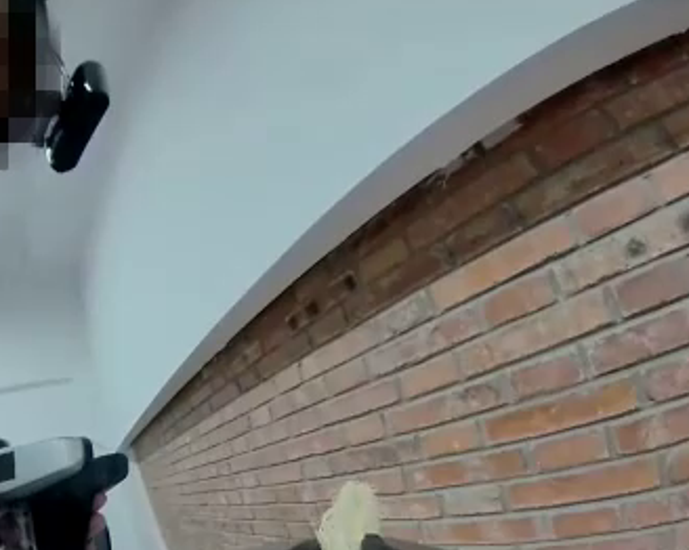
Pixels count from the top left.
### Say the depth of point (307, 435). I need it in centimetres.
71.5

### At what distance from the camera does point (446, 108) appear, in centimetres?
41.7

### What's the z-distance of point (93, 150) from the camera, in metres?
1.886

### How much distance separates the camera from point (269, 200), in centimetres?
63.7

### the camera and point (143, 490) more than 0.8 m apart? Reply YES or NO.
YES

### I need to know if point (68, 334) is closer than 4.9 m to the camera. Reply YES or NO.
YES

